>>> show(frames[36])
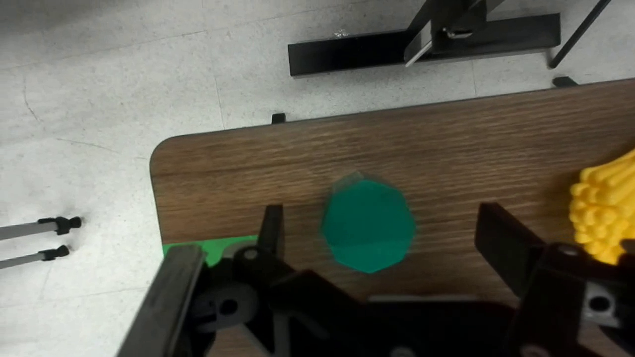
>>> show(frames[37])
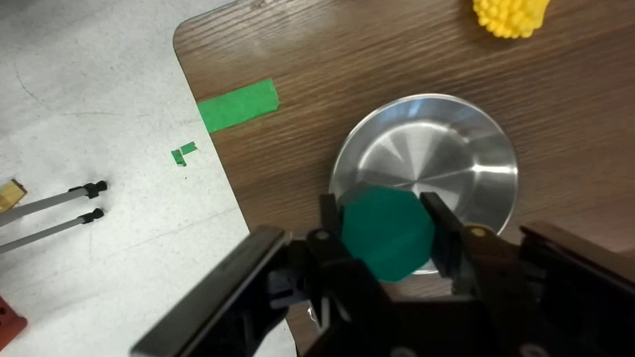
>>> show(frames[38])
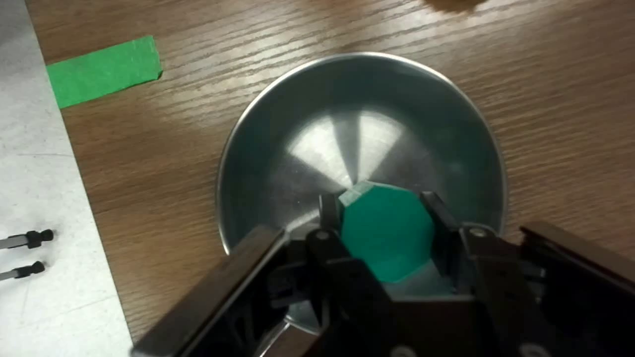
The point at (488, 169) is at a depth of 6.7 inches.
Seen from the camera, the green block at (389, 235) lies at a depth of 6.1 inches.
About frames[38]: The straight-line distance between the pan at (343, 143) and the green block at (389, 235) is 2.3 inches.
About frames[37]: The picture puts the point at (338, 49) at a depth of 10.6 inches.
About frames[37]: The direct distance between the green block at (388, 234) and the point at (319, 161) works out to 5.7 inches.
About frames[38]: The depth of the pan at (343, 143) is 7.6 inches.
